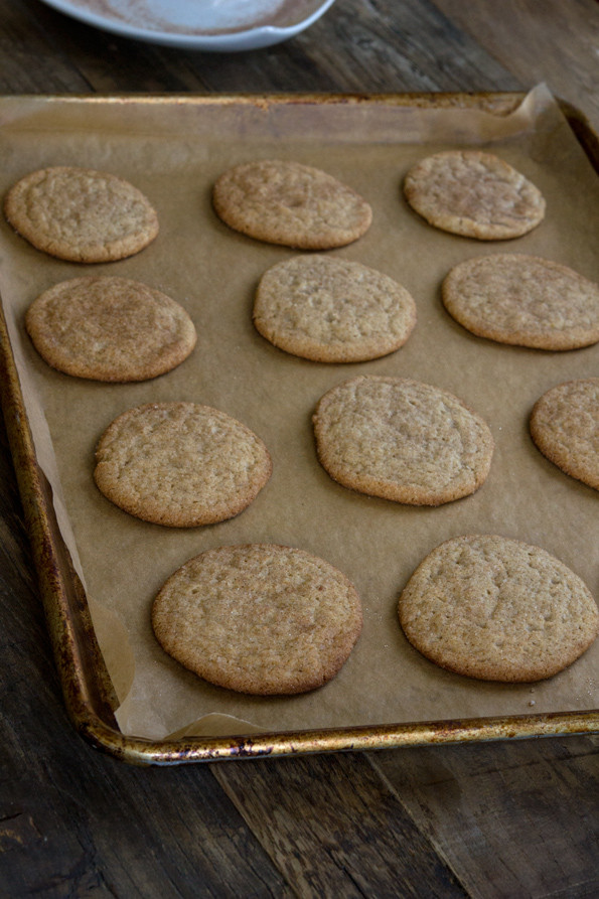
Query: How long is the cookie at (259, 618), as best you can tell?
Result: Roughly 0.08 meters
